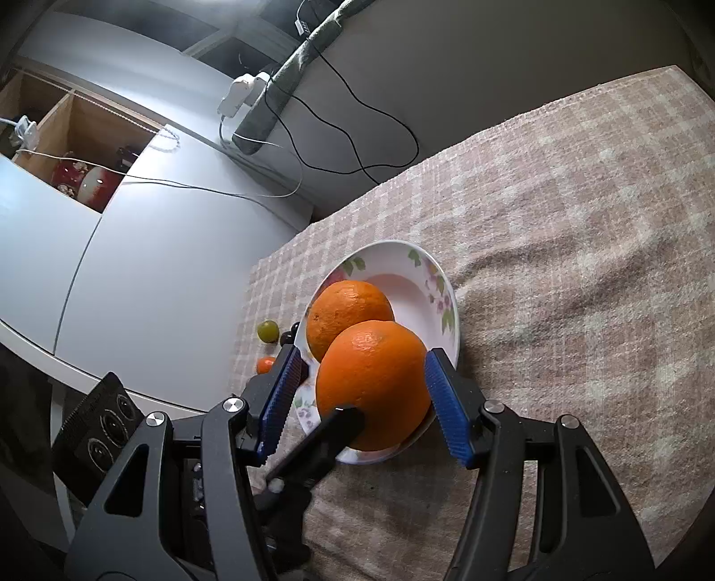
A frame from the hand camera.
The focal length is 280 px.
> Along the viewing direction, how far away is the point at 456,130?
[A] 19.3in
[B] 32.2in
A
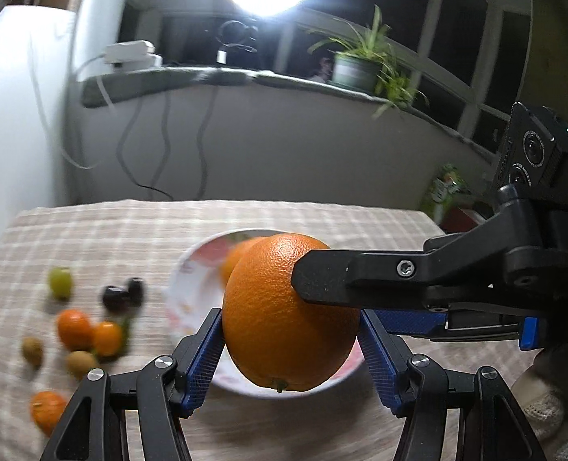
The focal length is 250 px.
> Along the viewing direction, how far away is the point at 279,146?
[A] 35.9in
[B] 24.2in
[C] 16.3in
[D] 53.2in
B
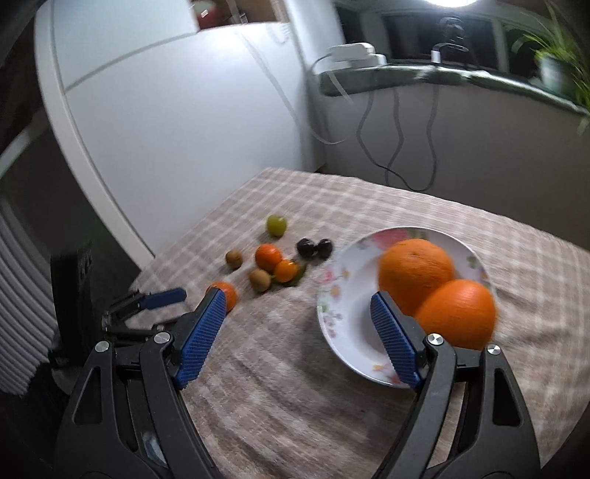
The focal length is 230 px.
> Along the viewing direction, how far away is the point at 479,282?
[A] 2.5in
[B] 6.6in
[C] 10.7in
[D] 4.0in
B
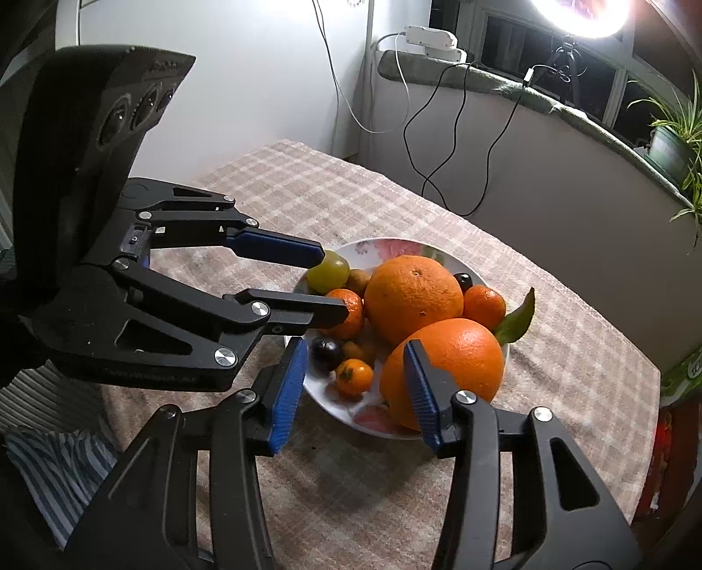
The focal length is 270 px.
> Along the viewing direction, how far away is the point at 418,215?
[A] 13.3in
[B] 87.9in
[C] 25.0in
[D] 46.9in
A
